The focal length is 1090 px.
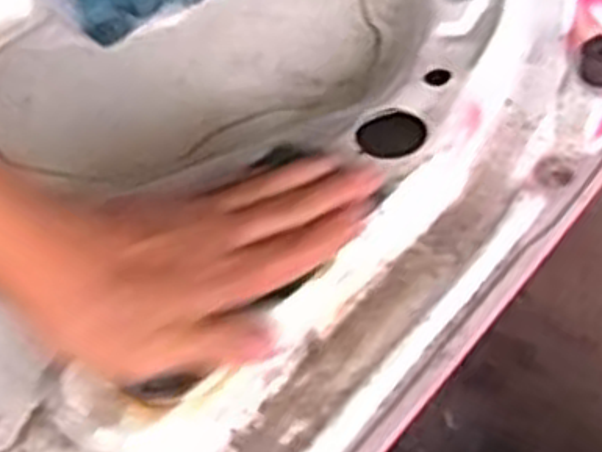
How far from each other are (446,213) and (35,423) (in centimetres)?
20.0

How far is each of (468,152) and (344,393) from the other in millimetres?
144

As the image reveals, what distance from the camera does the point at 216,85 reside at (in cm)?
60.2

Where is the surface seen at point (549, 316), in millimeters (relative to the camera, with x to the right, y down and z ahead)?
(266, 98, 1148)

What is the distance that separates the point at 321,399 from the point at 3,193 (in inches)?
5.85

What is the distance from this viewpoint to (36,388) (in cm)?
44.5

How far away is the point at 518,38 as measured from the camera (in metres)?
0.563

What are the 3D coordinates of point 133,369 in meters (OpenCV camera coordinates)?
(-0.061, 0.054, 0.422)

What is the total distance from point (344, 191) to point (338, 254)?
0.028 metres

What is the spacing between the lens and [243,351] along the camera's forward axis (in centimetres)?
43.6

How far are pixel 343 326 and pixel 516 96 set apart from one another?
16.4 centimetres

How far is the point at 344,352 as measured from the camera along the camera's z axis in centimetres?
46.5

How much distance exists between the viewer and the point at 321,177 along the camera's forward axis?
0.491 m

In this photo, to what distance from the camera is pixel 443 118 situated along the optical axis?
529 mm

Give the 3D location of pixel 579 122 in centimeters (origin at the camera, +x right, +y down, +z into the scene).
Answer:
(14.0, -5.2, 53.5)

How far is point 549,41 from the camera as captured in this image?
55.4 centimetres

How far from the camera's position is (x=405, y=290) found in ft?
1.588
